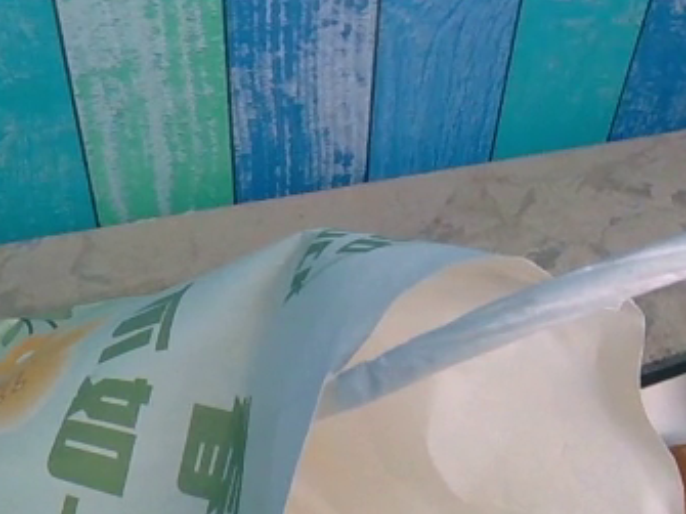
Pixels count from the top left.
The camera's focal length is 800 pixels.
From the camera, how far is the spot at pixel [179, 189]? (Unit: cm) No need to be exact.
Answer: The camera depth at the spot at pixel [179, 189] is 53 cm.
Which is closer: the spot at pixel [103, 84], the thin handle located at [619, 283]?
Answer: In the depth comparison of the spot at pixel [103, 84] and the thin handle located at [619, 283], the closer one is the thin handle located at [619, 283].
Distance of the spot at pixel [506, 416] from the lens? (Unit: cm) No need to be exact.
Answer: The camera's distance to the spot at pixel [506, 416] comes out to 16 cm.
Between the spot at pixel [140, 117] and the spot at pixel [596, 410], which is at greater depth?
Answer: Measured from the camera, the farther of the spot at pixel [140, 117] and the spot at pixel [596, 410] is the spot at pixel [140, 117].
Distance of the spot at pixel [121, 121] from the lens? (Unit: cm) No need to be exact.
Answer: The spot at pixel [121, 121] appears at a camera distance of 49 cm.
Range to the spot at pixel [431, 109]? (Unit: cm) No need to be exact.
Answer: The spot at pixel [431, 109] has a depth from the camera of 56 cm.
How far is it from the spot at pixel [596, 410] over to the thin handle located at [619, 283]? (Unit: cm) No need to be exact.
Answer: A string stretched from the spot at pixel [596, 410] to the thin handle located at [619, 283] would measure 5 cm.
